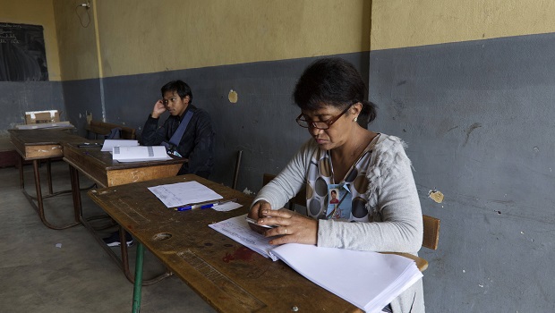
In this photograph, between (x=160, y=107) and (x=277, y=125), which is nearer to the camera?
(x=277, y=125)

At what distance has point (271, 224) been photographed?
3.23 ft

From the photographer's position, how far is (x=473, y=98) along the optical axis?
4.75 ft

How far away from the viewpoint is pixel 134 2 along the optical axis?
13.5 ft

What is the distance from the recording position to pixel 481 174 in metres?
1.47

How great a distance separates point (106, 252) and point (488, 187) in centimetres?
263

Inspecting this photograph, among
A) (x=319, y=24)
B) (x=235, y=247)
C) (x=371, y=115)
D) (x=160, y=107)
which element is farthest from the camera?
(x=160, y=107)

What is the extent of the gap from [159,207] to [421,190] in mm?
1184

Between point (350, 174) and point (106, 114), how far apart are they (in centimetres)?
514

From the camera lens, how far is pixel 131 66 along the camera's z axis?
4.50 m

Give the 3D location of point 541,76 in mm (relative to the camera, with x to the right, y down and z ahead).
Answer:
(949, -288, 1276)

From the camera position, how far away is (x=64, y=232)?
3.16 metres

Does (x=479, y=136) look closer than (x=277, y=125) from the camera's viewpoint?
Yes

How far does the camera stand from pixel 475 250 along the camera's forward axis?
1.55 metres

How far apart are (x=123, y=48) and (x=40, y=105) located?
358 centimetres

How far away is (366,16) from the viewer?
6.04ft

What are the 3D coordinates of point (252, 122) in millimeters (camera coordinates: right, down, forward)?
(-188, -263, 2707)

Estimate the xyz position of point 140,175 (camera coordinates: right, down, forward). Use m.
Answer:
(-0.84, 0.12, 2.18)

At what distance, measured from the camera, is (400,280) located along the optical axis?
2.65 ft

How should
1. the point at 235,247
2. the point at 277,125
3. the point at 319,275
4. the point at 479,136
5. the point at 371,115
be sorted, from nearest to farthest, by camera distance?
1. the point at 319,275
2. the point at 235,247
3. the point at 371,115
4. the point at 479,136
5. the point at 277,125

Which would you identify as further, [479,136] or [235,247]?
[479,136]

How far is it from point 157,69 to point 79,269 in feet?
7.43

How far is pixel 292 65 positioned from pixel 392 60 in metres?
0.78
